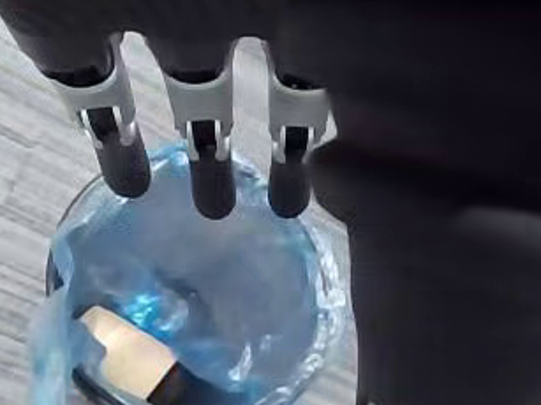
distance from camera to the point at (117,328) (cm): 49.2
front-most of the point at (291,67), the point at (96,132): point at (291,67)
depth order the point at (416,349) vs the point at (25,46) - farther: point at (25,46)
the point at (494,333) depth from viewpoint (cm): 5.7
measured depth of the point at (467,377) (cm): 6.0
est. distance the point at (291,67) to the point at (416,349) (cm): 3.8
